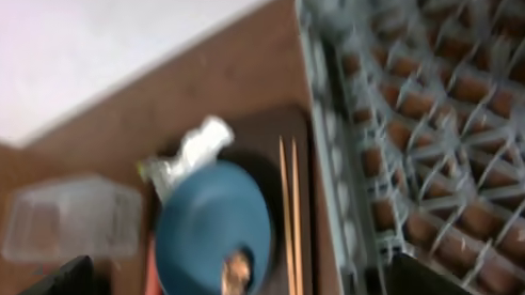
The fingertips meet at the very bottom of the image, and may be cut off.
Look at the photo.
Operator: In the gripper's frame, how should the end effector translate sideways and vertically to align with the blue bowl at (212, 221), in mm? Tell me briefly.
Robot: You'd move 50 mm left and 232 mm down.
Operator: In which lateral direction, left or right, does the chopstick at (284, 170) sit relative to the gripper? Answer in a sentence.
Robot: Relative to the gripper, the chopstick at (284, 170) is on the right.
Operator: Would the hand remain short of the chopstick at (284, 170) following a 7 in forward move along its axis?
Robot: yes
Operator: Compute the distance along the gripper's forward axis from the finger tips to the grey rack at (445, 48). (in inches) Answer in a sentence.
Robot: The axial distance from the jaws to the grey rack at (445, 48) is 12.8 in.
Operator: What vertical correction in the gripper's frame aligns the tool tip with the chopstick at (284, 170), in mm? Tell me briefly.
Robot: Move the gripper 140 mm down.
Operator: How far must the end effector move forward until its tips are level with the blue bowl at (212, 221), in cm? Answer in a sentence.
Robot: The approach-axis offset between the TCP and the blue bowl at (212, 221) is 36.1 cm.
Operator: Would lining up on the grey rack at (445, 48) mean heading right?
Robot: yes
